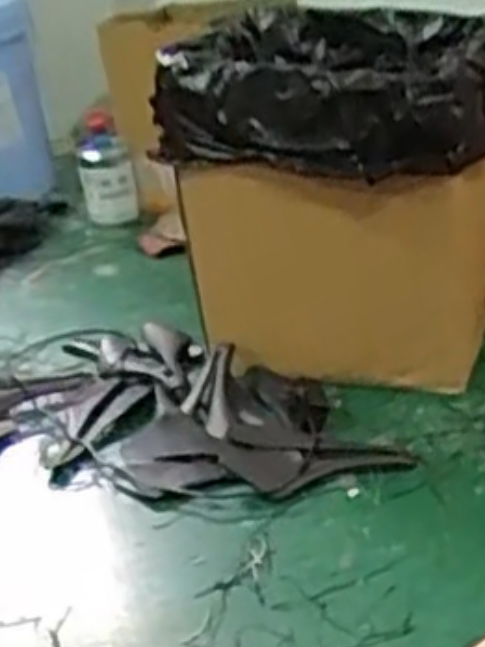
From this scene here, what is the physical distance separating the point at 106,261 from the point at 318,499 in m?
0.839

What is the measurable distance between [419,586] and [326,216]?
0.481 meters

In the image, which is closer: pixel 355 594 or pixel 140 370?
pixel 355 594

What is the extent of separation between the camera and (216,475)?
1.341 metres

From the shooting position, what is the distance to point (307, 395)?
147.6 cm

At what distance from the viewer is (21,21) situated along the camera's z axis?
2172mm

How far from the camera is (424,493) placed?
127.6cm

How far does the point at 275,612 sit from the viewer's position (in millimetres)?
1125

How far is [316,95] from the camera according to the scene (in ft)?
4.275

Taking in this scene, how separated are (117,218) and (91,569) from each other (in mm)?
968

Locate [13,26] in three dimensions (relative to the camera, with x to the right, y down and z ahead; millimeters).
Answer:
(-402, -523, 2138)

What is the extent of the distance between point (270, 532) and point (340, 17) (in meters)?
0.800

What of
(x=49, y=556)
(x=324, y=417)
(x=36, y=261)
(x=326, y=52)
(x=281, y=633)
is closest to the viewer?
(x=281, y=633)

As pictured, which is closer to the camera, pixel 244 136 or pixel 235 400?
pixel 244 136

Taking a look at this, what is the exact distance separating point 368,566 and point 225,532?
177 mm

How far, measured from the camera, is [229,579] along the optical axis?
47.26 inches

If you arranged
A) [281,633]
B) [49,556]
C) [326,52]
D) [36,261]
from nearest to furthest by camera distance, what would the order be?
[281,633] < [49,556] < [326,52] < [36,261]

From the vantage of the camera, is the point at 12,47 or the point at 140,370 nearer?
the point at 140,370

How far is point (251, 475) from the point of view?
4.365 feet

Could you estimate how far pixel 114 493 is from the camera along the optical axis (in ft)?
4.426

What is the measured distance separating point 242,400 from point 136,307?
0.417 metres

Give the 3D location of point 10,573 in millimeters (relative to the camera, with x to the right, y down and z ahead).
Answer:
(-255, 276, 1239)

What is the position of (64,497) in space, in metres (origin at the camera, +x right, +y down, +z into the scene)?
(-0.216, 0.212, 1.372)
